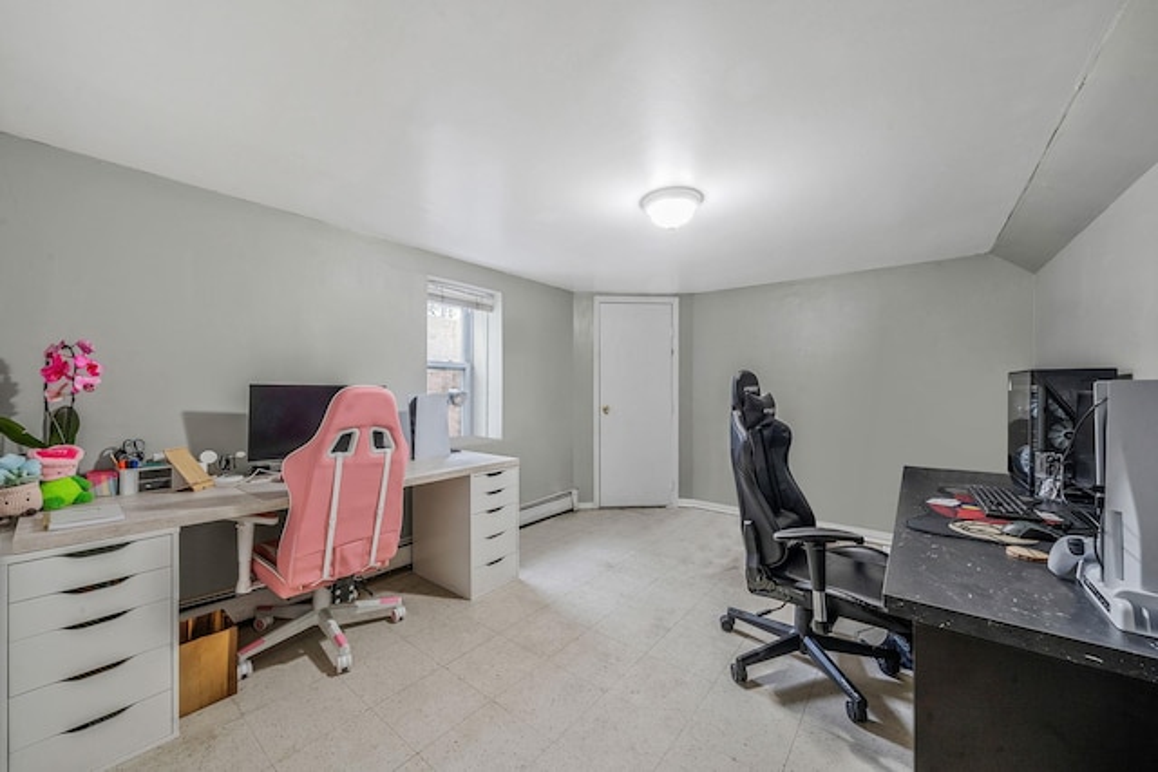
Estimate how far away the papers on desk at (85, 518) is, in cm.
151.6
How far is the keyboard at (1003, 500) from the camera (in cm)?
174.8
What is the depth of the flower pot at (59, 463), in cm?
163.6
